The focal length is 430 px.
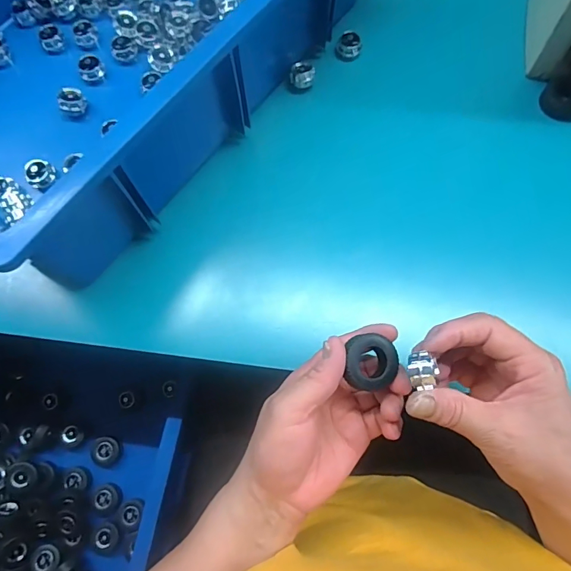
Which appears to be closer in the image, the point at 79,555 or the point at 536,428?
the point at 536,428

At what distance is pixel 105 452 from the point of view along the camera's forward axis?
21.66 inches

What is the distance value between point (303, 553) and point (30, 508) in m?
0.433

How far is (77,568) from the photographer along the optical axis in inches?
20.25

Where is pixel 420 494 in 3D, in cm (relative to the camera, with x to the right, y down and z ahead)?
(12.1, 18.8, 36.7)

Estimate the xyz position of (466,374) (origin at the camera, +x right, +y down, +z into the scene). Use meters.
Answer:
(0.127, 0.064, 0.294)

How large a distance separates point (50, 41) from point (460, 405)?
0.505 metres

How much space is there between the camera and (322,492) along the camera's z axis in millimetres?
270

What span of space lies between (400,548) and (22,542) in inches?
19.27

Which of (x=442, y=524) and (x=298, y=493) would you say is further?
(x=442, y=524)

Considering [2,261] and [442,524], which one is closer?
[2,261]

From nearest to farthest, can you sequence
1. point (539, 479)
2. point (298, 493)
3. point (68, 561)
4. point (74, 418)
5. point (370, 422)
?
point (539, 479), point (298, 493), point (370, 422), point (68, 561), point (74, 418)

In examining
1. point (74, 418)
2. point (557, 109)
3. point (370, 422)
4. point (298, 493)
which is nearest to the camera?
point (298, 493)

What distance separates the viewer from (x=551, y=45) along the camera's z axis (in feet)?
1.347

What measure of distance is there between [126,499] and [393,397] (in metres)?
0.429

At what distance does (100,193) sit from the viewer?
30.2 cm

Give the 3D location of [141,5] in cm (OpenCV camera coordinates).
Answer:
(-14.5, -28.1, 46.1)

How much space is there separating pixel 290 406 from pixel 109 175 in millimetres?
194

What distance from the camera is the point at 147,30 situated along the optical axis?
1.473ft

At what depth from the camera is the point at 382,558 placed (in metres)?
0.254

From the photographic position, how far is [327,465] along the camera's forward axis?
27.7 cm

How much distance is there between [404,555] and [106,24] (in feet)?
1.786

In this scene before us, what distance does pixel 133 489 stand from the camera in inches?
21.25
